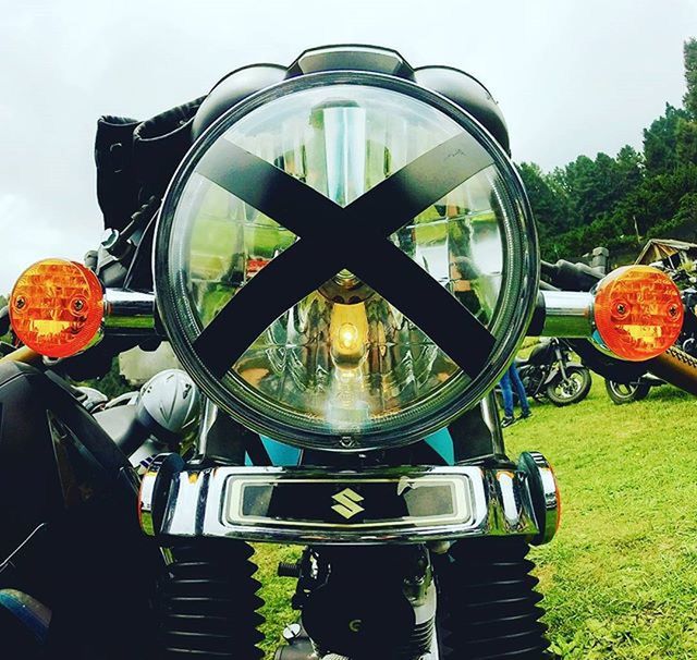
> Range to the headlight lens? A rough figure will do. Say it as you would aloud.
five hundred fifty-nine millimetres
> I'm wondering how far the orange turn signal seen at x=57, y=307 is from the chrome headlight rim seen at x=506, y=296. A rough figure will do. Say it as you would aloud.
two hundred forty-one millimetres
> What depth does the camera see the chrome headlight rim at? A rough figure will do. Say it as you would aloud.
five hundred thirty-eight millimetres
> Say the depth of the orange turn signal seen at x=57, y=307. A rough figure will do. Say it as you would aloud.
five hundred sixty-three millimetres
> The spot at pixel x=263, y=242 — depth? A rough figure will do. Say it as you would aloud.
five hundred sixty millimetres
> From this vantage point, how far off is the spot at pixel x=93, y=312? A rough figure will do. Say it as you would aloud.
five hundred sixty-seven millimetres
